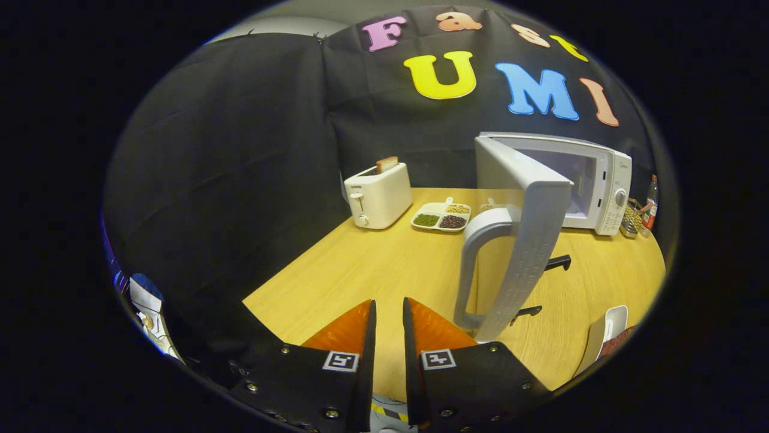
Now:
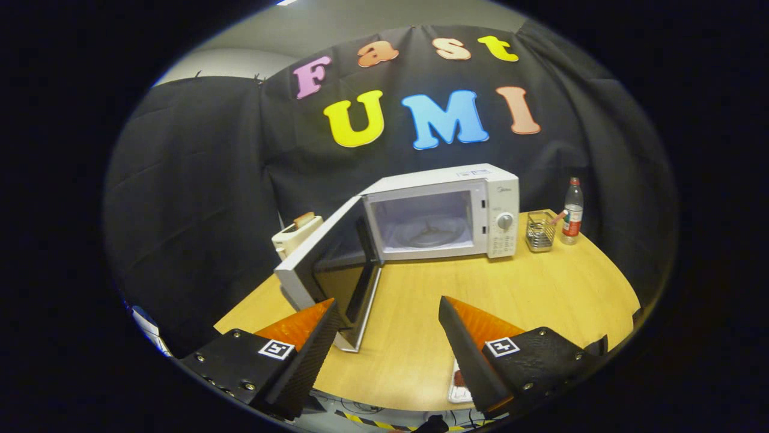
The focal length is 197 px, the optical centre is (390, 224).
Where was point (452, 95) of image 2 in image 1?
[543, 72]
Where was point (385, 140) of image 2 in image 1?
[475, 99]
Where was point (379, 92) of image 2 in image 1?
[469, 53]
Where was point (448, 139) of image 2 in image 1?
[543, 110]
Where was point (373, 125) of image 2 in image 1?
[464, 82]
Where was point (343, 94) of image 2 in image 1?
[426, 50]
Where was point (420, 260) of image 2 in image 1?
hidden
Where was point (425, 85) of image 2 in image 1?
[514, 57]
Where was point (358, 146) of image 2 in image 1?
[446, 99]
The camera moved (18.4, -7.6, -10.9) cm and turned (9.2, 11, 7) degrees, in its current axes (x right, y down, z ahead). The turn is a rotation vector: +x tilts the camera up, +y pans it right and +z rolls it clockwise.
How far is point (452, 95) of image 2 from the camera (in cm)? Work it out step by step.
Same point in image 1: (543, 72)
Lens distortion: too large to triangulate
Depth by eye ≈ 66.3 cm
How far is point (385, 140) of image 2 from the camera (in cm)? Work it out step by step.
Same point in image 1: (475, 99)
Lens distortion: too large to triangulate
Depth by eye ≈ 82.4 cm
